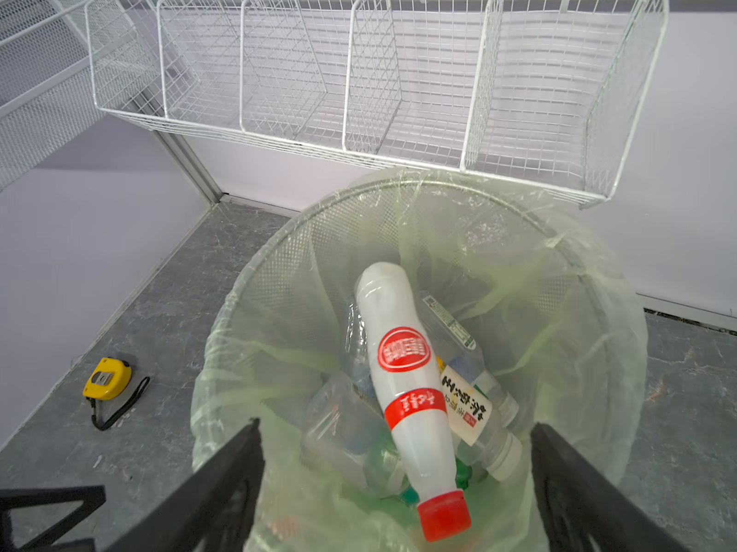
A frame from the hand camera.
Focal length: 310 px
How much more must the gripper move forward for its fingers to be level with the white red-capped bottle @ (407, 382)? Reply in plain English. Depth-wise, along the approach, the white red-capped bottle @ (407, 382) lies in front of the fingers by 9.4 cm.
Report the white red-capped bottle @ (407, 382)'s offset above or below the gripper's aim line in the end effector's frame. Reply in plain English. The gripper's vertical error to the white red-capped bottle @ (407, 382), expressed in its own frame, is 7.1 cm down.
